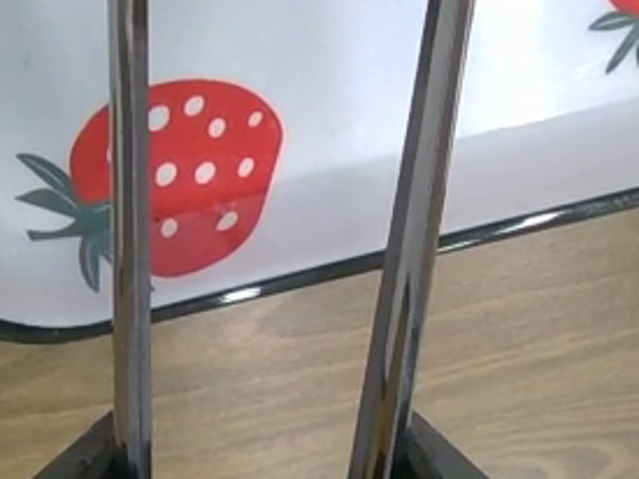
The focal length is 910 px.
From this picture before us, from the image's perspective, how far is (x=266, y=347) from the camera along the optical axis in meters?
0.247

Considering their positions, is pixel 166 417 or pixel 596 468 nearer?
pixel 166 417

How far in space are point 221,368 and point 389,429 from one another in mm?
129

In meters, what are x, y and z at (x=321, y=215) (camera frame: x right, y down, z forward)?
(0.000, -0.006, 0.228)

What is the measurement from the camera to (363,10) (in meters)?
0.216

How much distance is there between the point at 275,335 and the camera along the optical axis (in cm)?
24.7

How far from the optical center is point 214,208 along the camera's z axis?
225mm

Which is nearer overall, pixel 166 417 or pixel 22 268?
pixel 22 268

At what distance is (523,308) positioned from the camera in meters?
0.257

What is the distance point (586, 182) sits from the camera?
23.1 cm

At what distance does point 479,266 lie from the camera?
25.0 cm

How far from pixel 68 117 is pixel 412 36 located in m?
0.083

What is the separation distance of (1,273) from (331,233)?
81mm

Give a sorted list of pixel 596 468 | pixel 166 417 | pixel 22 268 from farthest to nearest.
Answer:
pixel 596 468 > pixel 166 417 > pixel 22 268

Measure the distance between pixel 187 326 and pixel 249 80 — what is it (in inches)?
2.67

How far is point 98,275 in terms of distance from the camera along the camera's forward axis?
0.722 ft

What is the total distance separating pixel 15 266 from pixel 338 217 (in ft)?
0.263

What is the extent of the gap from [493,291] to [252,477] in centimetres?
8.8

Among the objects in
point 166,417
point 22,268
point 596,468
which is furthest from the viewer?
point 596,468

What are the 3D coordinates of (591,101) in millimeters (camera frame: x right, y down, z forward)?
(67, -34, 233)

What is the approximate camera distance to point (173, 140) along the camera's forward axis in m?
0.219

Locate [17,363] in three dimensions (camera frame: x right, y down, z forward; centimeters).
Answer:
(-8.1, 3.3, 23.6)
